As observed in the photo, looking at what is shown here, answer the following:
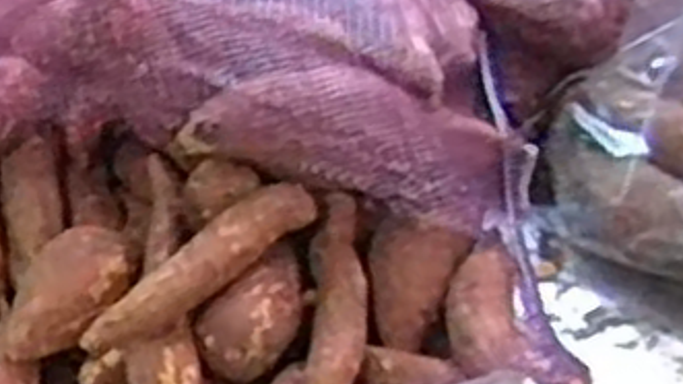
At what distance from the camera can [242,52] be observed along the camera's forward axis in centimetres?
85.3

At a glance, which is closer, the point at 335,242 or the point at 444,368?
the point at 444,368

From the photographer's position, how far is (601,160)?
919mm

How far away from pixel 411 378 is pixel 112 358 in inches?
7.82

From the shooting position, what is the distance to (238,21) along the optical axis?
86.9 centimetres

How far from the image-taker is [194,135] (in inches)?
32.47

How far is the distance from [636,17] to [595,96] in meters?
0.076

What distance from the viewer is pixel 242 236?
835 mm

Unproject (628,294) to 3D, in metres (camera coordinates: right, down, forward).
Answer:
(0.199, 0.072, 0.938)

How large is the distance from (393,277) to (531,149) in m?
0.139

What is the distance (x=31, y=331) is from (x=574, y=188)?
38.6 centimetres

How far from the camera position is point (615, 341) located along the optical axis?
0.910 meters

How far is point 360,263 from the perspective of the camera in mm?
897

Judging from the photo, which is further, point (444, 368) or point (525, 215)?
point (525, 215)

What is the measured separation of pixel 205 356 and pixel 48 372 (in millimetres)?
124

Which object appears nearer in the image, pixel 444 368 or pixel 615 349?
pixel 444 368

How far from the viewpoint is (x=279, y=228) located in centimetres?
84.7

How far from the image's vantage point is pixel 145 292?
2.613 ft

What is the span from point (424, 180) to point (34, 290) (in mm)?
263

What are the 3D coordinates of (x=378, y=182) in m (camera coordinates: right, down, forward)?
(0.023, -0.006, 0.838)

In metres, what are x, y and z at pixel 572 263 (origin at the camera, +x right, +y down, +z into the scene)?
(0.164, 0.051, 0.959)
